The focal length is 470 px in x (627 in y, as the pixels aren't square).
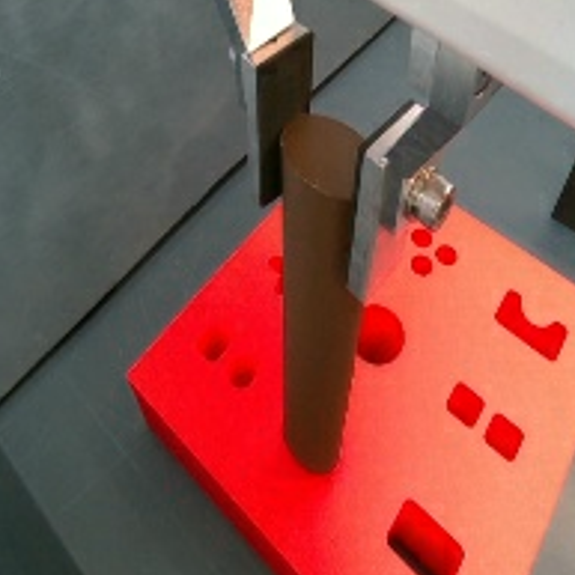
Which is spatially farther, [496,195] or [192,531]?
[496,195]

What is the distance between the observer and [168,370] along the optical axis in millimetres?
290

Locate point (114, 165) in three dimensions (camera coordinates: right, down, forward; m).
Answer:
(-0.140, -0.074, 0.381)

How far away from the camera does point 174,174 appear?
1.344ft

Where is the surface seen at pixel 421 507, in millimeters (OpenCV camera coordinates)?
(72, 89, 246)

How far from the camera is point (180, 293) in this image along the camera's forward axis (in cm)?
38.3

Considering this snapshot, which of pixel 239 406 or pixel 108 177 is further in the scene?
pixel 108 177

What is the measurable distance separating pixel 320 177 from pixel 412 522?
18.6 centimetres

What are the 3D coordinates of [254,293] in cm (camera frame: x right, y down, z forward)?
(-2.2, 0.3, 31.8)

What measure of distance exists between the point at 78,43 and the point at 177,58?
80 millimetres

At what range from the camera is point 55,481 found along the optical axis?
1.014 ft

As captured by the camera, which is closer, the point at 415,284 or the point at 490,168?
the point at 415,284

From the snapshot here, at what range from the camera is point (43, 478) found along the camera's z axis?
310 millimetres

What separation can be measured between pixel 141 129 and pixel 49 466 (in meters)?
0.210

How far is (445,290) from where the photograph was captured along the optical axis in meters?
0.315

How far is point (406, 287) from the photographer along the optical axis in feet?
1.040

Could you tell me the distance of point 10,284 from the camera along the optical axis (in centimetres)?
33.6

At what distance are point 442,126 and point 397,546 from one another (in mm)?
232

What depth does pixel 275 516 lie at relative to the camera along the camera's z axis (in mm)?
246

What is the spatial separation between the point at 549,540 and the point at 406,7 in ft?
0.976

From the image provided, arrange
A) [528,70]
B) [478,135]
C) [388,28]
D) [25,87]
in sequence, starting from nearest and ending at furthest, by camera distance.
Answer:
[528,70] → [25,87] → [478,135] → [388,28]

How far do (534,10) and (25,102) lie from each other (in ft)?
1.213

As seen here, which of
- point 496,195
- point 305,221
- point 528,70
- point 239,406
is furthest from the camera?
point 496,195
